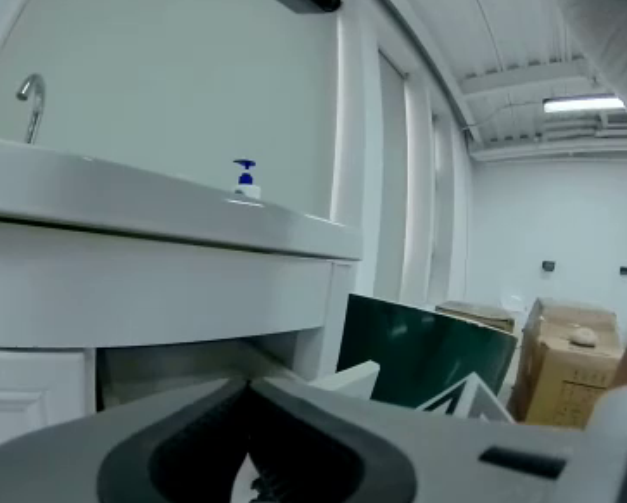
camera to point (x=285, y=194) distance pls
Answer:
about 1240 mm
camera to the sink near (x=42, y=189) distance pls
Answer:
about 107 mm
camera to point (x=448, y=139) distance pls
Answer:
about 2958 mm
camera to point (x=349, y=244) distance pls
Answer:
about 395 mm
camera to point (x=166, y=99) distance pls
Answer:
about 756 mm
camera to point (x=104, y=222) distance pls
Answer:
about 143 mm
